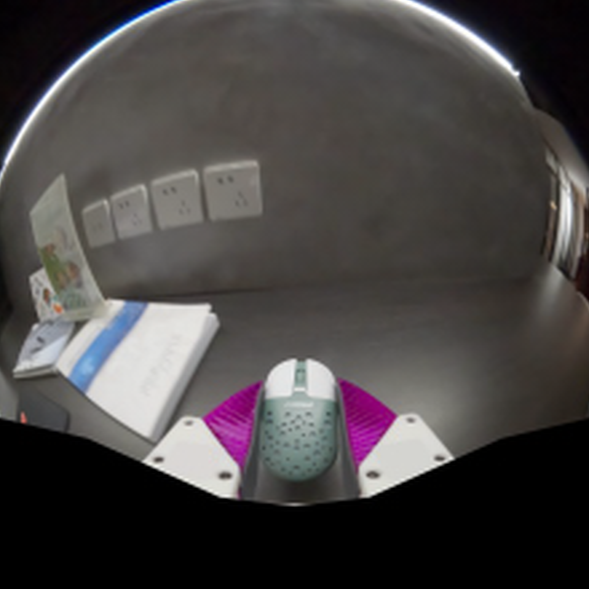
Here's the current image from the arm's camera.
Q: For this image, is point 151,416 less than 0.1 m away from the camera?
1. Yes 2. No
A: 2
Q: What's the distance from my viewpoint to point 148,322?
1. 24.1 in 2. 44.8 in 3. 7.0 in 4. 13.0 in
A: 4
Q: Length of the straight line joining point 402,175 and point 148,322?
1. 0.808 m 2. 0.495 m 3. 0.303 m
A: 2
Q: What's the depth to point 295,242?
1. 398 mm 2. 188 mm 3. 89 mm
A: 1
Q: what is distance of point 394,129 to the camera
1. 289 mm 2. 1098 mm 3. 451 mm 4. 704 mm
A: 1
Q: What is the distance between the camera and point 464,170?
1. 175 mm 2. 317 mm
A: 2
